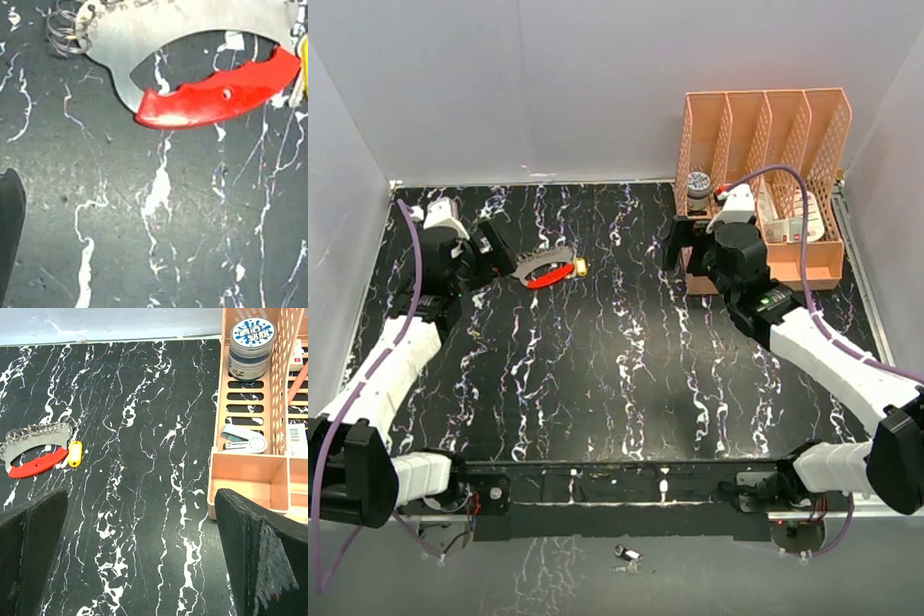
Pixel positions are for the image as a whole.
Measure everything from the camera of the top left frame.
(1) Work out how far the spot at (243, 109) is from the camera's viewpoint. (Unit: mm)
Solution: 353 millimeters
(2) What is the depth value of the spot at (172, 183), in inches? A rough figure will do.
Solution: 13 inches
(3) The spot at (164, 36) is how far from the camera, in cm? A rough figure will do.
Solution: 34 centimeters
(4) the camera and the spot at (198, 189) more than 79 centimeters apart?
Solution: No
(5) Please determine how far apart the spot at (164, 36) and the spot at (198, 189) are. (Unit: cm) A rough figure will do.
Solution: 9 centimeters
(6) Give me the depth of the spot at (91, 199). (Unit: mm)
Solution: 323 millimeters
